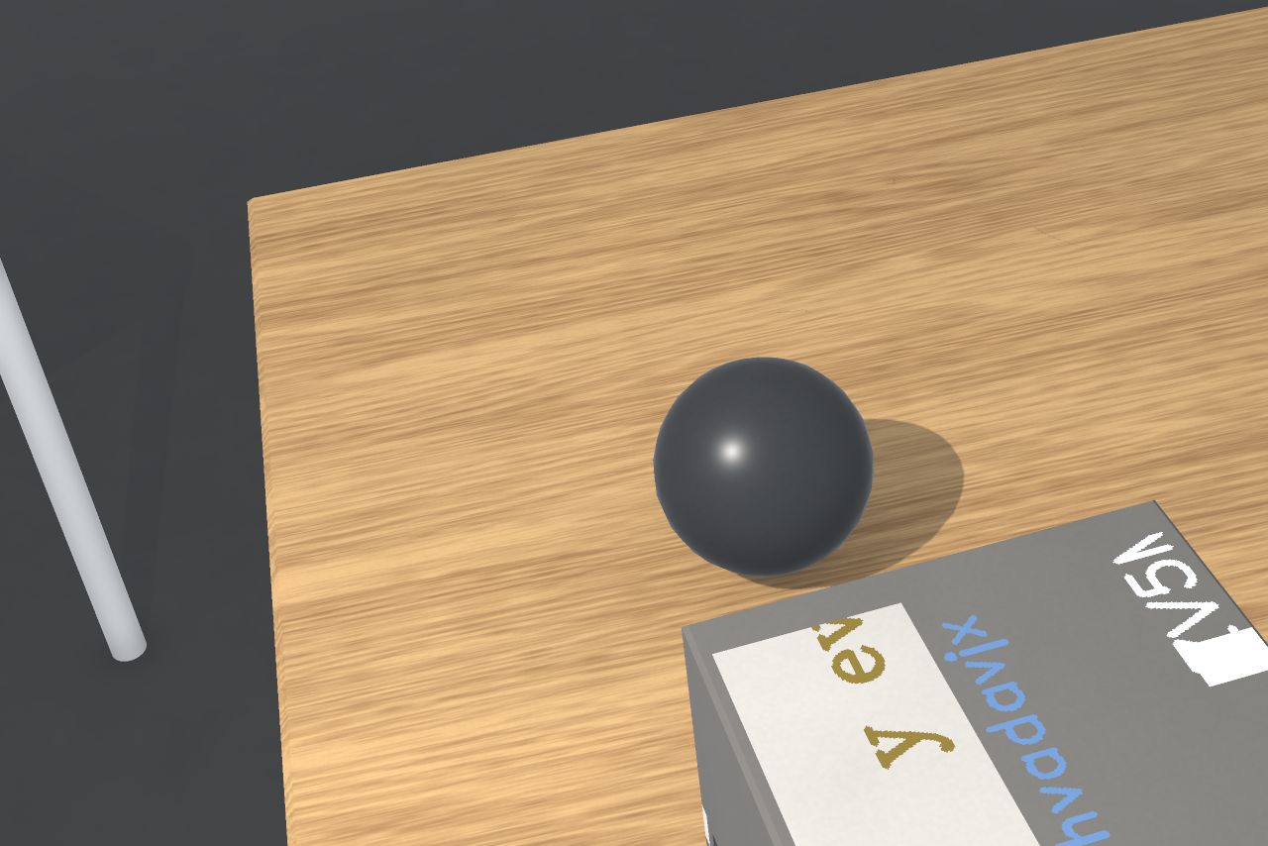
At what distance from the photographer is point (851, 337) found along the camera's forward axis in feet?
1.378

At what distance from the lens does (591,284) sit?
17.61 inches

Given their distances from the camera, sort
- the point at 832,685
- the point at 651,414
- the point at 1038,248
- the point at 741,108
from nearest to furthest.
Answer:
the point at 832,685
the point at 651,414
the point at 1038,248
the point at 741,108

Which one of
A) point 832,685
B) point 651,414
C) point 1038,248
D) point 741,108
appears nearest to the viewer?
point 832,685

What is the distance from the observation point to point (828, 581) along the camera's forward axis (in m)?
0.358

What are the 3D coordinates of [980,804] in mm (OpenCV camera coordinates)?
(42, 46, 218)

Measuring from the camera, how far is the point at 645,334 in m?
0.429

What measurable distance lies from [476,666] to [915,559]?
89mm

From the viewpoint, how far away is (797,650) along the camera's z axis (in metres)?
0.241

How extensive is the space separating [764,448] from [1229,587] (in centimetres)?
9.4

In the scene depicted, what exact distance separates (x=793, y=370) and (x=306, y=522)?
0.372ft

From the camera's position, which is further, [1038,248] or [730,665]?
[1038,248]

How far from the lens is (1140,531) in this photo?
25.2cm

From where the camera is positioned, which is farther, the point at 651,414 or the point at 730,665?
the point at 651,414

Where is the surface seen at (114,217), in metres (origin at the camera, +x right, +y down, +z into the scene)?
(-0.572, -0.226, 2.000)

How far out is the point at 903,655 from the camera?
23.8 centimetres

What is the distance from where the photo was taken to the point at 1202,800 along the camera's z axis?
0.707ft

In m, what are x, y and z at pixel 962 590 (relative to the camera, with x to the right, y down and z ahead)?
(0.045, 0.023, 0.247)

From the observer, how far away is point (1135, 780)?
21.9 cm

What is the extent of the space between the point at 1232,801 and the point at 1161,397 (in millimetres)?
189

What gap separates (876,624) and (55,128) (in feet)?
6.892

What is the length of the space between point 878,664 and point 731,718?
0.021 metres

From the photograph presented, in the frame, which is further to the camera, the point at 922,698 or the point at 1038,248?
the point at 1038,248
